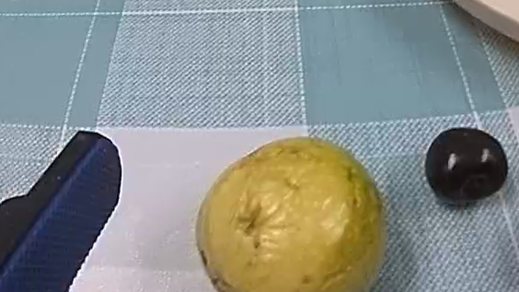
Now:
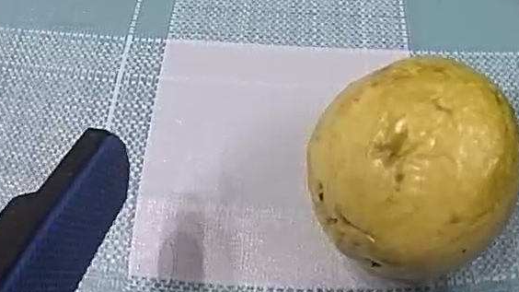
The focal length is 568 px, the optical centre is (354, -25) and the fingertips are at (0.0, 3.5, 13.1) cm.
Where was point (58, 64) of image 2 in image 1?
[6, 152]
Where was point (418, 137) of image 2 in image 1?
[270, 211]
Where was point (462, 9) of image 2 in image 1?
[359, 83]
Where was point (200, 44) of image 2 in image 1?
[123, 131]
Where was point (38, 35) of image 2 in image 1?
out of view
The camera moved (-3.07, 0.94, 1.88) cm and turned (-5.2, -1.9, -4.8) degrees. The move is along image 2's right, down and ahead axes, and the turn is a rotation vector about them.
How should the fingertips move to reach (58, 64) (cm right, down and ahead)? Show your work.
Match in image 1: (6, 152)
Lens distortion: too large to triangulate
Depth by eye ≈ 15.8 cm
Right of the camera ≈ -9.2 cm
Down from the camera ≈ 2.8 cm
From the fingertips = (right, down, depth) - fingertips = (-9.2, 2.8, 15.8) - (0.0, 3.5, 13.1) = (-9.2, -0.7, 2.7) cm
If I closed now, would that point be between the fingertips? no
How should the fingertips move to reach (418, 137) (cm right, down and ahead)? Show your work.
Match in image 1: (270, 211)
Lens distortion: large, but it mostly cancels out here
Corrected for the turn = (270, 211) rotated by (5.2, 1.9, 4.8) degrees = (275, 145)
Parallax in x = 275 - 418 = -143 px
Pixels from centre = 275 - 354 = -79 px
Depth = (focal length · move right - pixels from centre · move ahead) / parallax = (568 · (-3.07) - (-79) · 1.88) / (-143) = (-1743.76 - (-148.52)) / (-143) = -1595.24 / (-143) = 11.2 cm
Right of the camera = (x - centre x) · depth / focal length = (418 - 354) · 11.2 / 568 = 1.3 cm
Down from the camera = (y - centre y) · depth / focal length = (137 - (-25)) · 11.2 / 568 = 3.2 cm
From the fingertips = (right, down, depth) - fingertips = (1.3, 3.2, 11.2) - (0.0, 3.5, 13.1) = (1.3, -0.3, -1.9) cm
If I closed now, would that point be between the fingertips? yes
